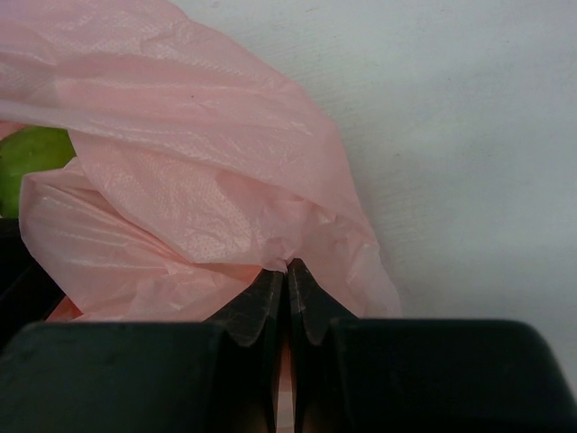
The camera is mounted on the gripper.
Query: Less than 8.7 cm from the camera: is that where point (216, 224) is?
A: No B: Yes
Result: A
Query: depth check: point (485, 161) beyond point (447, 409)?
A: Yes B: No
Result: A
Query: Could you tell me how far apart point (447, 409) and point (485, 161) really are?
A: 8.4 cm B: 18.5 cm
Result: B
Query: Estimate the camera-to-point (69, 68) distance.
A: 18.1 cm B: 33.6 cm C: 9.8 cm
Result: A
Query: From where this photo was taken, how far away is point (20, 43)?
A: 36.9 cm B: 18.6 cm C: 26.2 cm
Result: B
